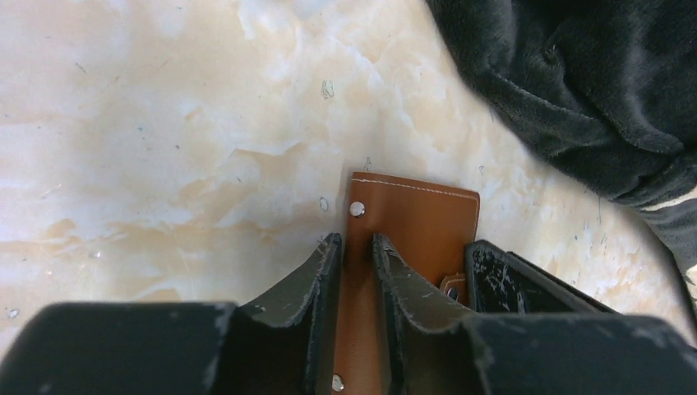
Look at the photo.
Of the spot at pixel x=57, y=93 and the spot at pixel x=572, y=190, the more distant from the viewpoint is the spot at pixel x=572, y=190.
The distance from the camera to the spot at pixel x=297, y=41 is 137 mm.
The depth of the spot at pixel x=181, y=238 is 122 mm.
